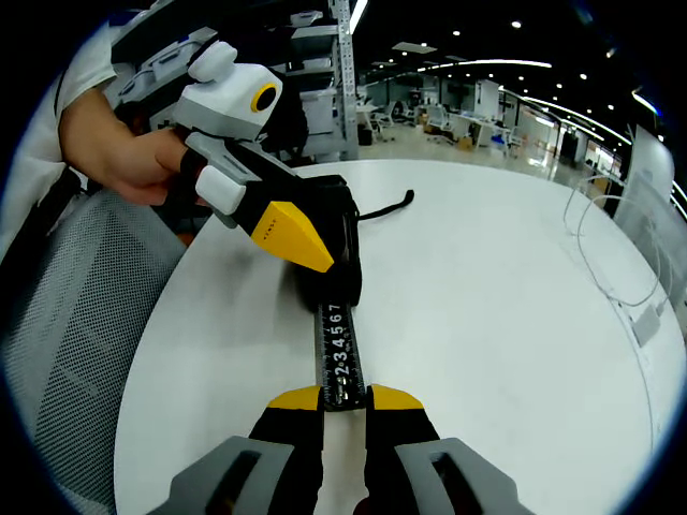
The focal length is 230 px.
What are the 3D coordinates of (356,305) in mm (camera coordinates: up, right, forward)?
(-26, 7, 175)

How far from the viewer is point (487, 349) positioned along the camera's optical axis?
0.14 metres

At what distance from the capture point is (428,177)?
374 mm

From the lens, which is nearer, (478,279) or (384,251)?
(478,279)

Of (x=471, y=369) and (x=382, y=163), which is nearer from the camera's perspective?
(x=471, y=369)

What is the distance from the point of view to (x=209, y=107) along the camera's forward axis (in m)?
0.09

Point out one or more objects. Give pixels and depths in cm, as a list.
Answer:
- case [334, 241]: 15.4 cm
- blade [338, 359]: 12.2 cm

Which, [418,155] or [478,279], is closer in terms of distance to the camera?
[478,279]

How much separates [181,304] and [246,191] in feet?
0.51

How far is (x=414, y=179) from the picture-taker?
0.36 m

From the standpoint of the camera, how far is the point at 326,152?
933mm

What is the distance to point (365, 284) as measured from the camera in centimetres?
19.5

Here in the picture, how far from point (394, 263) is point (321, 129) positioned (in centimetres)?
109.6

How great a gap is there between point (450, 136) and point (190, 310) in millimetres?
4585

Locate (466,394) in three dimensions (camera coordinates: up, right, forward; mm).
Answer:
(-81, 79, 120)

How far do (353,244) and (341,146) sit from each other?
92.1 cm

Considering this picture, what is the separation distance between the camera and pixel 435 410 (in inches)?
4.58

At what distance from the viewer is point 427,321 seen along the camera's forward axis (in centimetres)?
16.5
